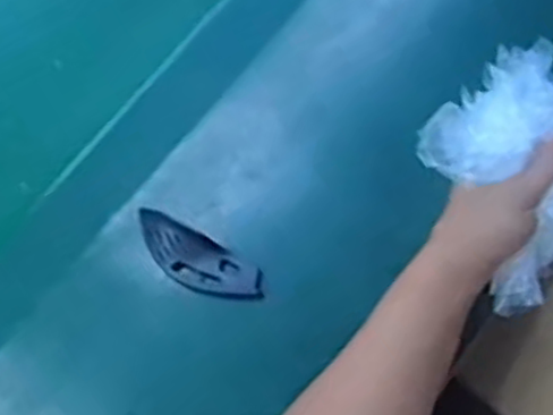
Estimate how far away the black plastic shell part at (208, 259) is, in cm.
55.4
